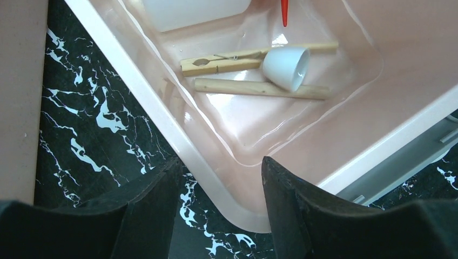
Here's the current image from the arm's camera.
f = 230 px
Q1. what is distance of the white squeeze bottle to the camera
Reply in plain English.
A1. Maybe 9.3in.

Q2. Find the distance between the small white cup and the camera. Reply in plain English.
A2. I'd estimate 9.5in.

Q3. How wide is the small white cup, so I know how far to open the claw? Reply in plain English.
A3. The small white cup: about 1.9in.

